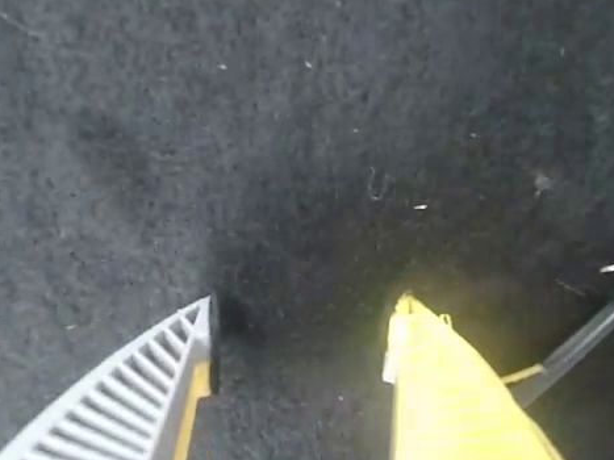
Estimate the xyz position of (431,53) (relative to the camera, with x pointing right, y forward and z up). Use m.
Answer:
(0.023, 0.111, 0.032)

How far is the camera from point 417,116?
0.114 m

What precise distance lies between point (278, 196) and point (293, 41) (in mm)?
29

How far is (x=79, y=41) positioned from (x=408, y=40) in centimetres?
6.1

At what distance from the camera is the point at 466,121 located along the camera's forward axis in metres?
0.114

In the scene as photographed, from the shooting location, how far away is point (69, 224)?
0.118 metres

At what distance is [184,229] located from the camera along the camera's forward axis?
118mm

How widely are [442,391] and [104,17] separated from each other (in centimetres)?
8.8

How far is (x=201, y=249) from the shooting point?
119mm

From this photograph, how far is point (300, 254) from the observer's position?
120 mm

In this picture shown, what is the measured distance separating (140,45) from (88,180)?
2.8 centimetres

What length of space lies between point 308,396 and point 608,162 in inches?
2.96

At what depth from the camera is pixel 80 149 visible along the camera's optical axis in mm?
114

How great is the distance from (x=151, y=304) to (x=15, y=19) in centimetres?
6.0

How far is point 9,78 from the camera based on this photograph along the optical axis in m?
0.111

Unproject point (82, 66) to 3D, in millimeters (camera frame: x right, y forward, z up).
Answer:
(-42, 111, 31)

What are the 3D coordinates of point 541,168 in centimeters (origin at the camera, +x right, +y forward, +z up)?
(4.4, 11.7, 1.2)

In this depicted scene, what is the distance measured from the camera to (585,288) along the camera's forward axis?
0.123m
